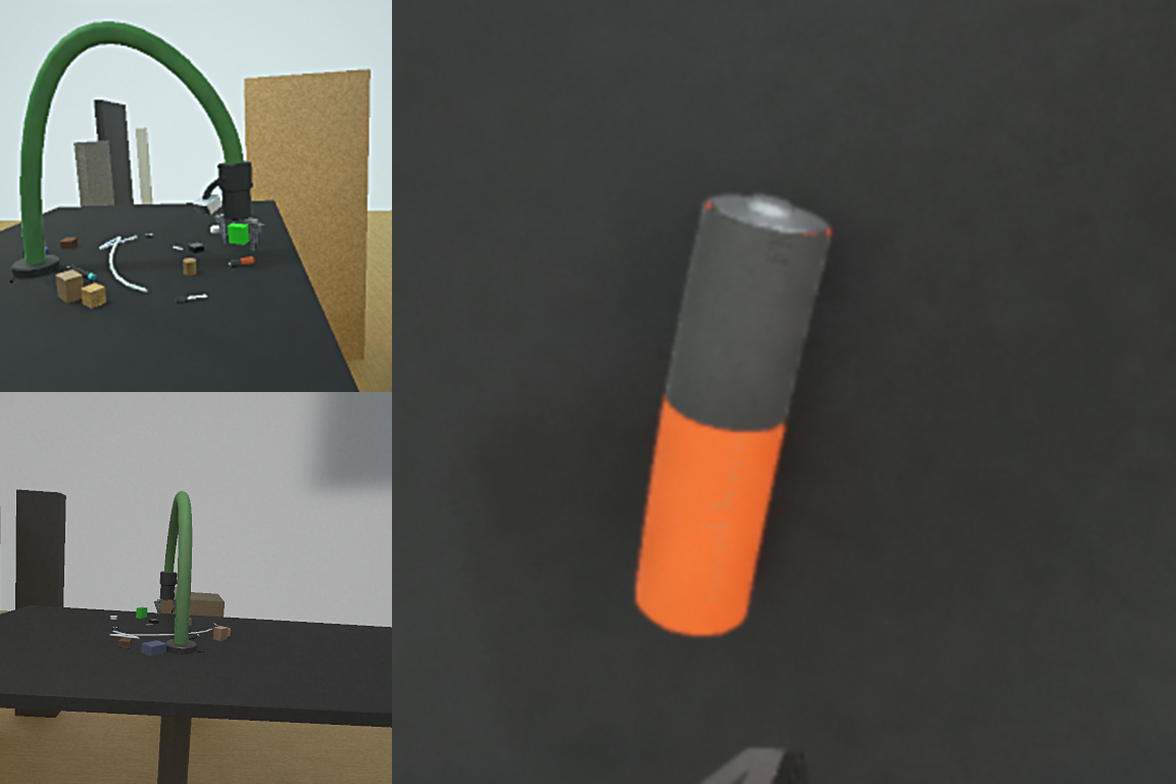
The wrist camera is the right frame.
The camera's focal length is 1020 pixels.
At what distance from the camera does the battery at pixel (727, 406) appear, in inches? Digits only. 4.4
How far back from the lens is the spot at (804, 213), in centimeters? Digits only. 11.4
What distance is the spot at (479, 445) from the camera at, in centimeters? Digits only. 13.9
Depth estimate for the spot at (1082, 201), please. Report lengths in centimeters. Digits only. 10.7
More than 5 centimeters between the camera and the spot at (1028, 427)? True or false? true
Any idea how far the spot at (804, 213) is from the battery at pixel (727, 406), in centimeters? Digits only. 2.3
